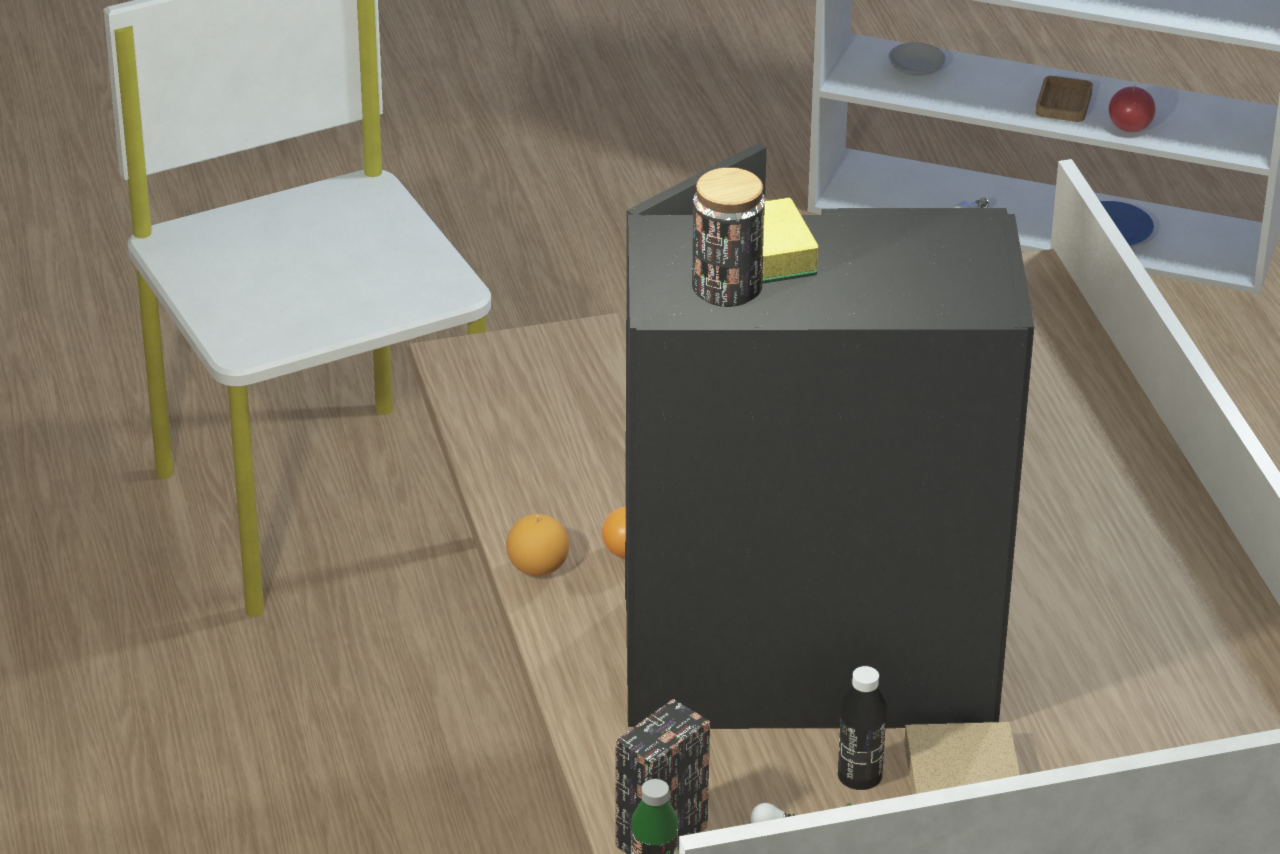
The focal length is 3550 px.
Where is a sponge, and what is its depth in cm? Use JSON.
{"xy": [787, 243], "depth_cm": 398.7}
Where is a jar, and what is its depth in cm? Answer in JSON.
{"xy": [728, 237], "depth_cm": 389.4}
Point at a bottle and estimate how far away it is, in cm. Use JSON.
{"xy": [654, 821], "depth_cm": 397.1}
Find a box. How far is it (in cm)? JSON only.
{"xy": [668, 760], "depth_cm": 400.7}
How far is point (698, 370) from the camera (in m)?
3.955
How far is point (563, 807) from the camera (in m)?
5.044
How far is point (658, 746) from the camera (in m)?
4.005
